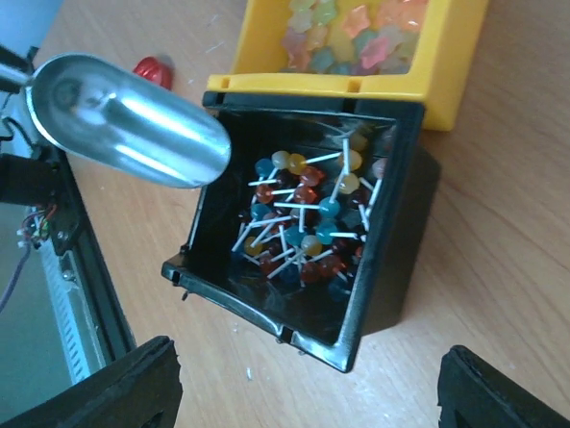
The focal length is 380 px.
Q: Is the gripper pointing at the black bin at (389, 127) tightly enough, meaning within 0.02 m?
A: no
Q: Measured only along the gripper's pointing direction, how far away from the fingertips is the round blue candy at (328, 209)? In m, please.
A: 0.160 m
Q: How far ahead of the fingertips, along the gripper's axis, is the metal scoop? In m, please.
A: 0.152 m
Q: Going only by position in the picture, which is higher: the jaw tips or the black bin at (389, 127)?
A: the black bin at (389, 127)
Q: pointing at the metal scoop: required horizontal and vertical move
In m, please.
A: 0.124 m to the left; 0.039 m up
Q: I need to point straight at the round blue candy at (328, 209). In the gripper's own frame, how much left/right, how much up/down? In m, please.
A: 0.009 m to the right; 0.024 m down
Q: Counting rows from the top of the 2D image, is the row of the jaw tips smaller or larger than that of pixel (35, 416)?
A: smaller
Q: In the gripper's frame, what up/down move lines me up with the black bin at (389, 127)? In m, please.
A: 0.039 m up
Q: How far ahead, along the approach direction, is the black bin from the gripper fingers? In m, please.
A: 0.107 m
